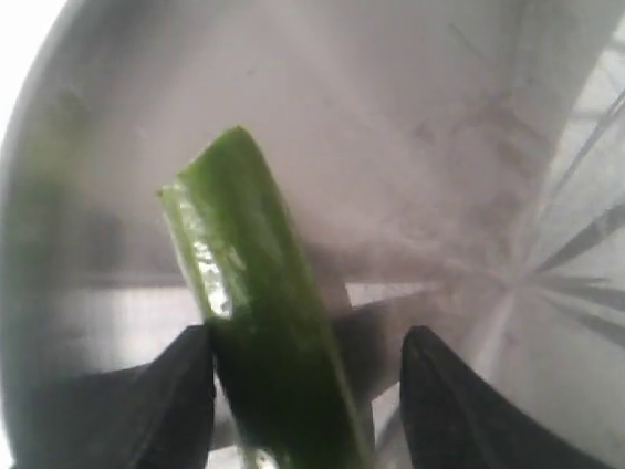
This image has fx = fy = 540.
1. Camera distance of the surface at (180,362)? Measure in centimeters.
~10.3 centimeters
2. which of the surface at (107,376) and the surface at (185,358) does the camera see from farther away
The surface at (107,376)
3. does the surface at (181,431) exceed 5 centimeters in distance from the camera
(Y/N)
Y
